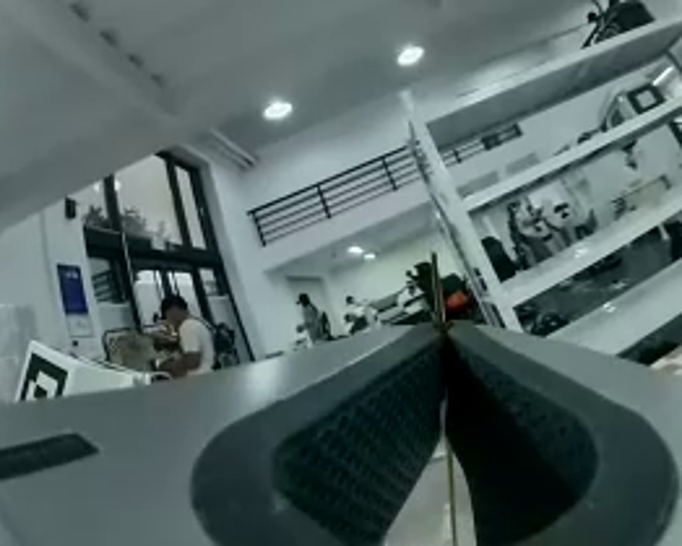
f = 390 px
- Estimate how far from the lens pixel [623, 131] is.
A) 1.38 metres B) 2.89 metres C) 6.05 metres D) 12.66 metres
- A)
- Who is nearer to the camera, pixel [670, 3] or pixel [620, 178]?
A) pixel [670, 3] B) pixel [620, 178]
- A)
- Pixel [209, 1] is how far from the camera?
A) 3.66 metres B) 0.85 metres C) 1.76 metres D) 0.41 metres
- C)
- Where along the depth axis is pixel [326, 165], counting from the camera?
A) 6.25 metres B) 3.90 metres C) 10.02 metres
- A)
